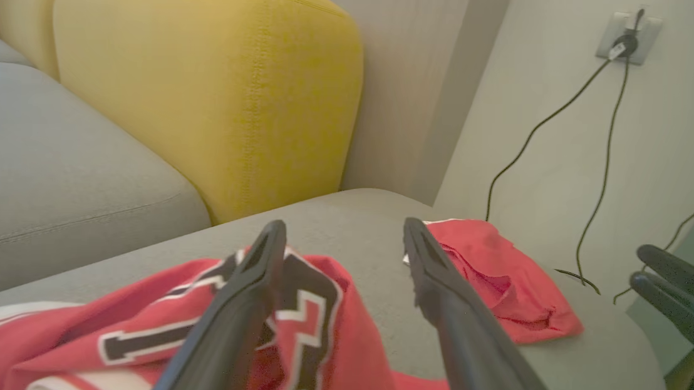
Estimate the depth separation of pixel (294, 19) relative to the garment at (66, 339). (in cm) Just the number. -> 35.7
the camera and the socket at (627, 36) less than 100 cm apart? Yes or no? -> Yes.
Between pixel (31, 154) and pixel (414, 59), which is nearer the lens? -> pixel (31, 154)
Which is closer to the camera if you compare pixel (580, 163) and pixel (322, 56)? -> pixel (322, 56)
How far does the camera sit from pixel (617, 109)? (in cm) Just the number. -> 61.4
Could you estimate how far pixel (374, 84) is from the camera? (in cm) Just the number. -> 68.2
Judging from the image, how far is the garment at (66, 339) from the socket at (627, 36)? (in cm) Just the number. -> 85.8
